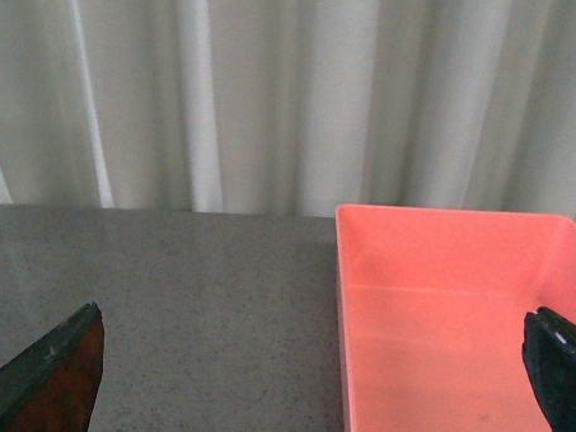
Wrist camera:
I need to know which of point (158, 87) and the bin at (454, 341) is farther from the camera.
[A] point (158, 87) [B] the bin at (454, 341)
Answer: A
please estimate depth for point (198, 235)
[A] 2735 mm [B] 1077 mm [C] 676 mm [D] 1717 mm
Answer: C
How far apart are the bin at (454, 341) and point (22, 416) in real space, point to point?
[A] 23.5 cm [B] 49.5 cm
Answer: B
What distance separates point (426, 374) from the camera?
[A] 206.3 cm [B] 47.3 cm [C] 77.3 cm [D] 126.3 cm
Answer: B
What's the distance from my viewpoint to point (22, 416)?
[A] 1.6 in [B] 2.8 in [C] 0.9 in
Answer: B
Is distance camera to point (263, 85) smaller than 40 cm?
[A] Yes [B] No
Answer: B
